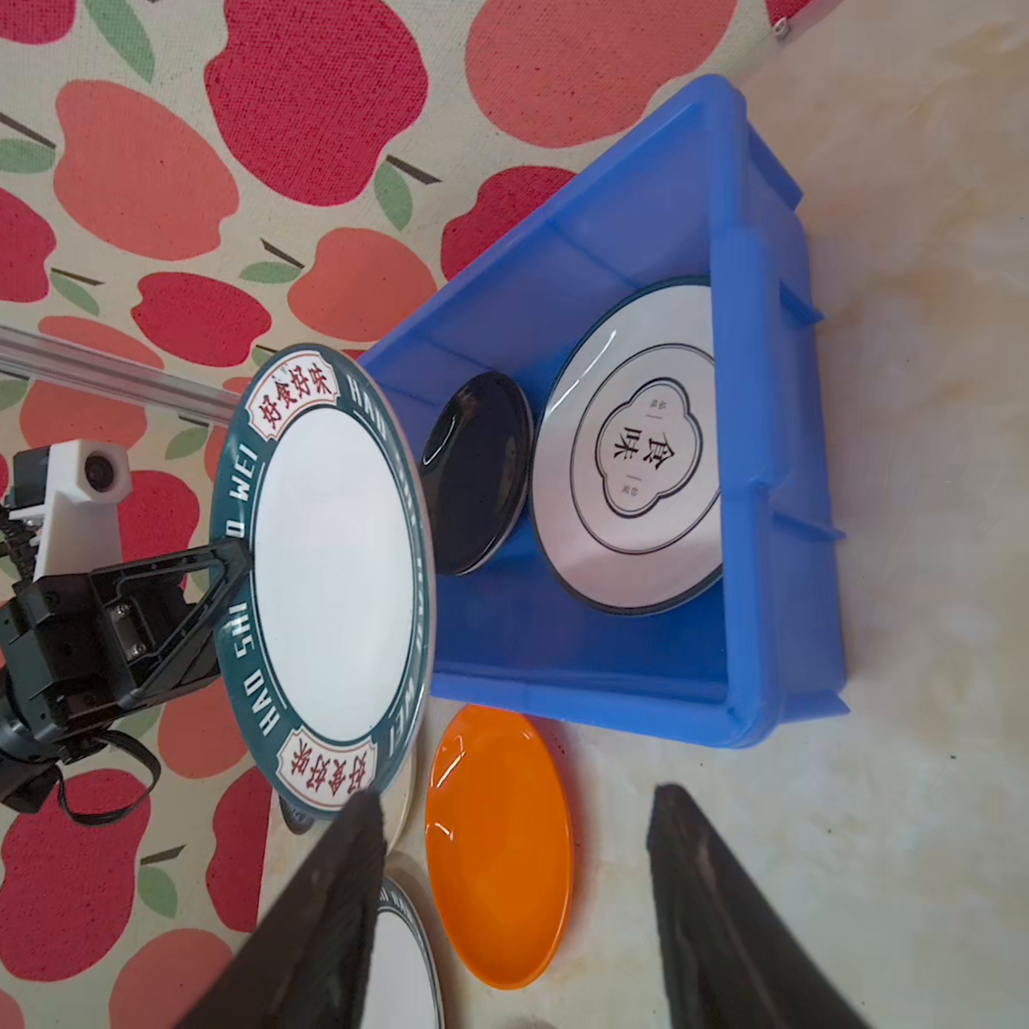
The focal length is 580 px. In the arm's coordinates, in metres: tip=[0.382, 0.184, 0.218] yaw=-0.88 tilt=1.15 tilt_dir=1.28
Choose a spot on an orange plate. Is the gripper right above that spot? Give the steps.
Orange plate: at (496, 811)
Going straight down, the gripper lands at: (937, 774)
Offset right in the picture ≈ -0.260 m
Offset up in the picture ≈ -0.028 m
Picture right, in the arm's axes = (cos(yaw), sin(yaw)) = (cos(-0.88), sin(-0.88)) = (0.637, -0.771)
Picture up, in the arm's axes = (-sin(yaw), cos(yaw)) = (0.771, 0.637)
Move = offset right × picture right + offset up × picture up = -0.260 × (0.637, -0.771) + (-0.028) × (0.771, 0.637) = (-0.187, 0.183) m
Goal = tip + move = (0.382, 0.184) + (-0.187, 0.183) = (0.195, 0.367) m
Distance to move = √((-0.187)² + 0.183²) = 0.262 m
Lined up (within 0.02 m)? 0.262 ≥ 0.02, so no
